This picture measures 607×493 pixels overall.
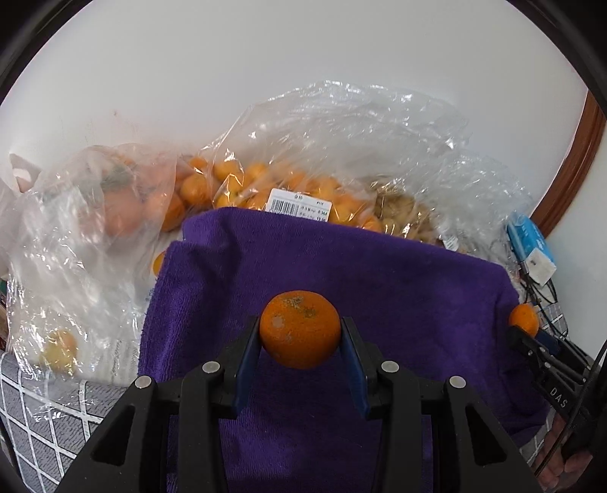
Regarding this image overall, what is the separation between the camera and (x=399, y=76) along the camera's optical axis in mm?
191

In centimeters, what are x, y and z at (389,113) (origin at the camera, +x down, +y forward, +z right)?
(-14.1, 17.5, 8.4)

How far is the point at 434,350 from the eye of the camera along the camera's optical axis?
0.16 meters

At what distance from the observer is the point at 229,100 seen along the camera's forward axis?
0.681ft

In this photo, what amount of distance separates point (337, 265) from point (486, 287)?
0.19 meters

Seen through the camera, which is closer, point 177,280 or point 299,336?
point 299,336

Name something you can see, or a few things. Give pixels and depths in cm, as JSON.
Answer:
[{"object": "purple towel", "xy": [342, 288], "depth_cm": 18.7}, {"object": "orange", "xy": [300, 334], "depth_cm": 9.9}]

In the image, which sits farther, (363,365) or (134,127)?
(134,127)

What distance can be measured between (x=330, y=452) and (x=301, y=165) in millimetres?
239

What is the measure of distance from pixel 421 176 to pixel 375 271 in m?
0.14

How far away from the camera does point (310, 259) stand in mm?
188

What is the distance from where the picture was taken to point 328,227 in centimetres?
18.5

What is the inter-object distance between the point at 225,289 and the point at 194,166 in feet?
0.45

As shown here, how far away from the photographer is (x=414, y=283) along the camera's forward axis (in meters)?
0.20

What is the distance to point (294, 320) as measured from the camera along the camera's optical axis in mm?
102

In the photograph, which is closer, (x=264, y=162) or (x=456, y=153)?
(x=264, y=162)

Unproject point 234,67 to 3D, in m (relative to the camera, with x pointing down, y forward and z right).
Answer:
(-0.212, 0.178, -0.070)

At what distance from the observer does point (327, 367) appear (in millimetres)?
145
